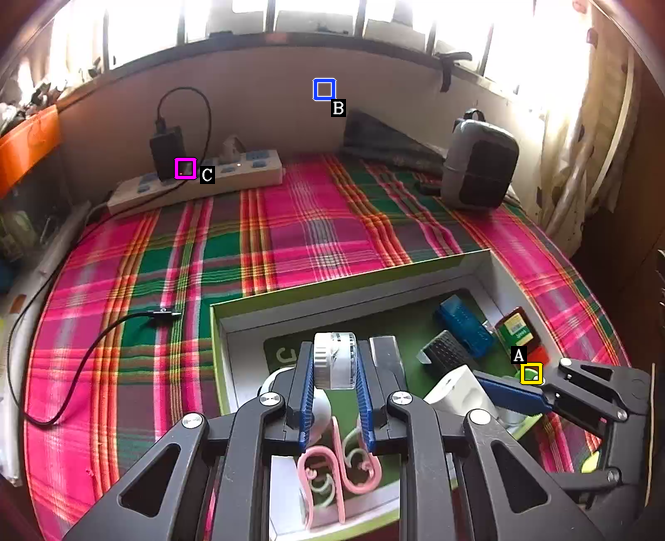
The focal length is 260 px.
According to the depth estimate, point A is fourteen centimetres from the camera.
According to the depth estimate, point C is twenty-nine centimetres from the camera.
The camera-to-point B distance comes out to thirty-two centimetres.
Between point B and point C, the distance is twenty-five centimetres.
